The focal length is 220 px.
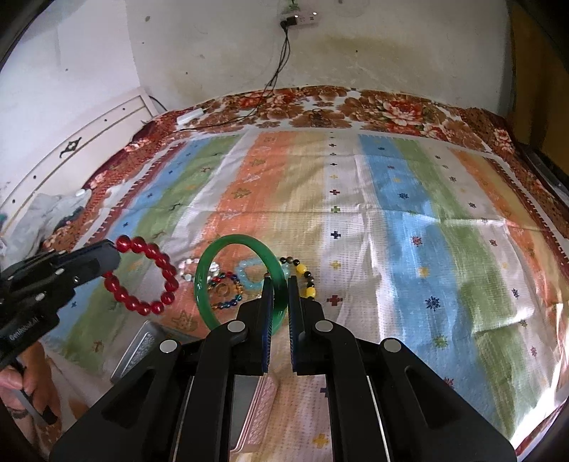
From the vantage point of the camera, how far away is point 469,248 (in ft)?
0.917

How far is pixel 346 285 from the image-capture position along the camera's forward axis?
27.8 cm

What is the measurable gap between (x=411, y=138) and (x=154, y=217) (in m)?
0.799

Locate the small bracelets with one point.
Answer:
[227, 284]

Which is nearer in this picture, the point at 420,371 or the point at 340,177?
the point at 420,371

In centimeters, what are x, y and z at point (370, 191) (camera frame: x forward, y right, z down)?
(40.8, 17.2, -8.2)

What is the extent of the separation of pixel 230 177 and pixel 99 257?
1.384 feet

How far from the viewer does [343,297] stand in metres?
0.264

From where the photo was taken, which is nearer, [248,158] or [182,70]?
[248,158]

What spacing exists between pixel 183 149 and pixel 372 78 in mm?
879

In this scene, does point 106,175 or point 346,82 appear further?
point 346,82

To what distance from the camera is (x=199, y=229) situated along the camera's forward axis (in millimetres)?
385

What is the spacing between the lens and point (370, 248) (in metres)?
0.316

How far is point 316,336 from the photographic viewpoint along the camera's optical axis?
7.5 cm

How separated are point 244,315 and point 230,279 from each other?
22.6 centimetres

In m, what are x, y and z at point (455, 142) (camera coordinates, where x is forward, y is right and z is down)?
(0.600, 0.669, -0.353)

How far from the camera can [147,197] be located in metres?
0.496

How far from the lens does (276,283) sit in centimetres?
11.6

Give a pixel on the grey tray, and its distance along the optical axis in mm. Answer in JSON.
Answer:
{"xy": [138, 350], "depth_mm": 167}
